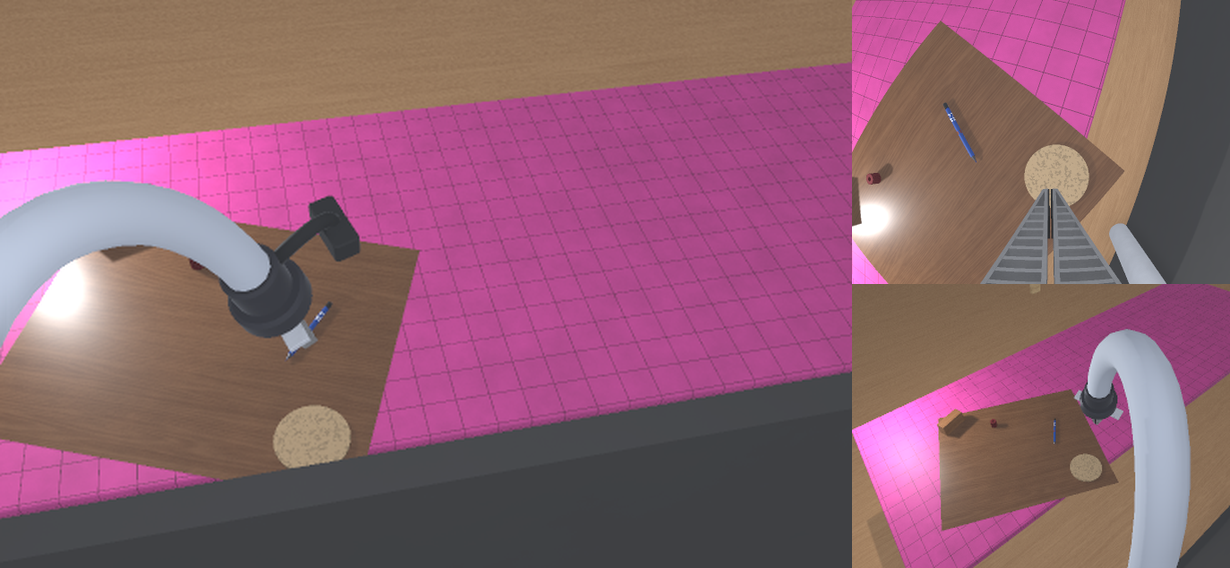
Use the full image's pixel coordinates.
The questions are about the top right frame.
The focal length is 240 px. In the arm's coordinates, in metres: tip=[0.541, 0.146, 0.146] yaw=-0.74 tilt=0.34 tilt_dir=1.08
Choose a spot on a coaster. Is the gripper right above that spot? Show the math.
Coaster: pixel (1057, 173)
Spot straight below the gripper: (1062, 170)
Offset right in the image ~ -0.007 m
Offset up in the image ~ -0.004 m
Image right, in the arm's axes = (cos(yaw), sin(yaw)) = (cos(-0.74), sin(-0.74)) = (0.738, -0.674)
Image up, in the arm's axes = (-sin(yaw), cos(yaw)) = (0.674, 0.738)
Move = offset right * image right + offset up * image up = -0.007 * (0.738, -0.674) + (-0.004) * (0.674, 0.738) = (-0.008, 0.002) m
Target = tip + move = (0.541, 0.146) + (-0.008, 0.002) = (0.533, 0.148) m
Length of the move = sqrt((-0.008)**2 + 0.002**2) = 0.008 m
Lined up (within 0.02 m)? 0.008 < 0.02, so yes
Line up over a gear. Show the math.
Gear: pixel (874, 178)
Spot straight below the gripper: (1062, 170)
Offset right in the image ~ -0.340 m
Offset up in the image ~ -0.026 m
Image right, in the arm's axes = (cos(yaw), sin(yaw)) = (cos(-0.74), sin(-0.74)) = (0.738, -0.674)
Image up, in the arm's axes = (-sin(yaw), cos(yaw)) = (0.674, 0.738)
Move = offset right * image right + offset up * image up = -0.340 * (0.738, -0.674) + (-0.026) * (0.674, 0.738) = (-0.268, 0.210) m
Target = tip + move = (0.541, 0.146) + (-0.268, 0.210) = (0.273, 0.356) m
Length of the move = sqrt((-0.268)**2 + 0.210**2) = 0.340 m
Already lined up (within 0.02 m)? 0.340 >= 0.02, so no
